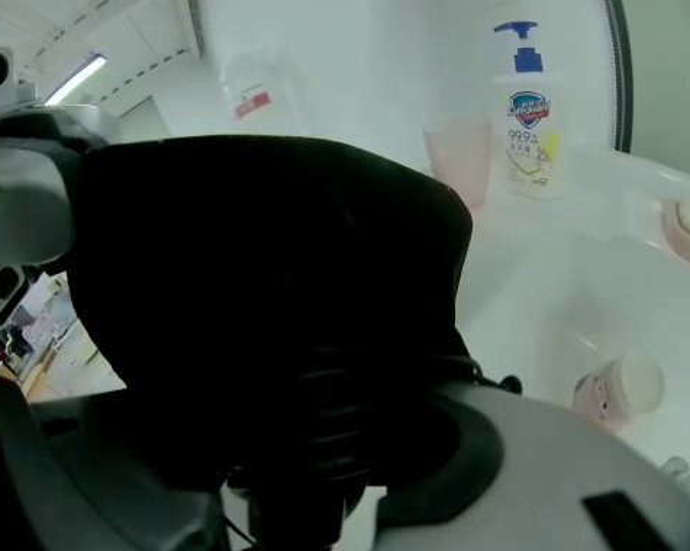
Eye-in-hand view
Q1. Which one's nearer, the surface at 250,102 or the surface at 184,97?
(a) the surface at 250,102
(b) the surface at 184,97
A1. (a) the surface at 250,102

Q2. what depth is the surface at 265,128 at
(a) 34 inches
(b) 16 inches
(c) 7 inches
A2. (a) 34 inches

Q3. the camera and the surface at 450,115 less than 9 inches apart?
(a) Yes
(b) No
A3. (b) No

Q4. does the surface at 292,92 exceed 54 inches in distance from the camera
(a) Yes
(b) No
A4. (b) No

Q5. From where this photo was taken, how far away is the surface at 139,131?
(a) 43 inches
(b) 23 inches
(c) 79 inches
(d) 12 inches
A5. (c) 79 inches

